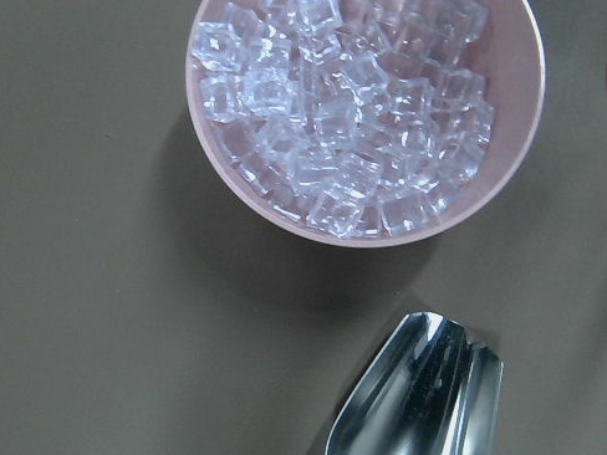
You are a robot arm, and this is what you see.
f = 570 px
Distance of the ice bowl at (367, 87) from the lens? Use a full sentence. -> Looking through the camera, the ice bowl at (367, 87) is about 37.0 cm away.
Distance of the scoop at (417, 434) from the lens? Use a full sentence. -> Looking through the camera, the scoop at (417, 434) is about 36.1 cm away.
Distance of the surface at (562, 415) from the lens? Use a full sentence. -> Looking through the camera, the surface at (562, 415) is about 38.8 cm away.
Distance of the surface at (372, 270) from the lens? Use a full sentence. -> Looking through the camera, the surface at (372, 270) is about 40.4 cm away.
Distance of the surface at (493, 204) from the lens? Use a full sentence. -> Looking through the camera, the surface at (493, 204) is about 41.0 cm away.
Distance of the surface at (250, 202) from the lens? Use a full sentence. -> Looking through the camera, the surface at (250, 202) is about 31.4 cm away.
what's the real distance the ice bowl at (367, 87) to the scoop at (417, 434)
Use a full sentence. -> The vector from the ice bowl at (367, 87) to the scoop at (417, 434) has a length of 22.2 cm.
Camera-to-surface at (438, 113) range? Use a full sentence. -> Along the camera's viewing axis, the surface at (438, 113) is 37.5 cm out.
